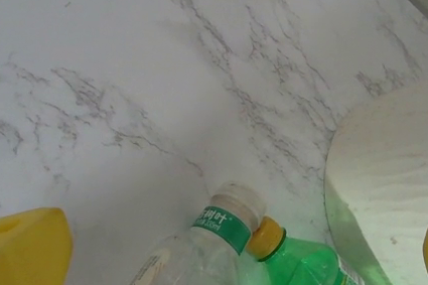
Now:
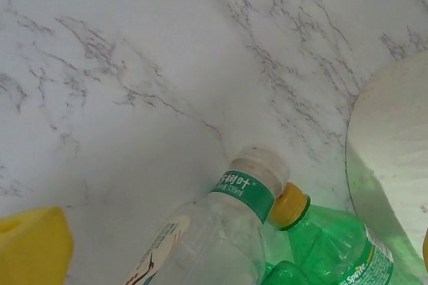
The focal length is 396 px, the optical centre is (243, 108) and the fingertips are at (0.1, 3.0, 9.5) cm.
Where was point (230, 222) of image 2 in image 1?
[207, 254]
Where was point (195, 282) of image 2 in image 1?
out of view
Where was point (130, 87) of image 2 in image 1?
[118, 129]
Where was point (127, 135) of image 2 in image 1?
[114, 174]
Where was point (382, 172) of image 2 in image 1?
[355, 205]
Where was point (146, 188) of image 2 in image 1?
[131, 223]
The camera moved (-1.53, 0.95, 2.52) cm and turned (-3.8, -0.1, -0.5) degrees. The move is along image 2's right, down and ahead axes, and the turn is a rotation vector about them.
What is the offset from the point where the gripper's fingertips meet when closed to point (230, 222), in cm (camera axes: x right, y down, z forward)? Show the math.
Same point in image 1: (207, 254)
Lens distortion: small
Corrected for the turn = (207, 254) rotated by (3.8, 0.1, 0.5) degrees = (207, 225)
Shift in x = 207 − 230 = -23 px
Pixels from centre = 207 − 243 = -36 px
Depth = (focal length × move right − pixels from centre × move ahead) / shift = (396 × (-1.53) − (-36) × 2.52) / (-23) = (-605.88 − (-90.72)) / (-23) = -515.16 / (-23) = 22.4 cm
Right of the camera = (x − centre x) × depth / focal length = (230 − 243) × 22.4 / 396 = -0.7 cm
Down from the camera = (y − centre y) × depth / focal length = (222 − 108) × 22.4 / 396 = 6.4 cm
From the fingertips = (right, down, depth) − fingertips = (-0.7, 6.4, 22.4) − (0.1, 3.0, 9.5) = (-0.8, 3.4, 12.9) cm
Would the fingertips close on that exact spot? no
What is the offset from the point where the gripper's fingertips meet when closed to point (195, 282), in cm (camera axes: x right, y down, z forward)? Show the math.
Same point in image 1: out of view, so can't triangulate
Depth ≈ 21.1 cm
Right of the camera = (x − centre x) × depth / focal length = (195 − 243) × 21.1 / 396 = -2.6 cm
Down from the camera = (y − centre y) × depth / focal length = (282 − 108) × 21.1 / 396 = 9.3 cm
From the fingertips = (right, down, depth) − fingertips = (-2.6, 9.3, 21.1) − (0.1, 3.0, 9.5) = (-2.7, 6.3, 11.6) cm
Would the fingertips close on that exact spot? no
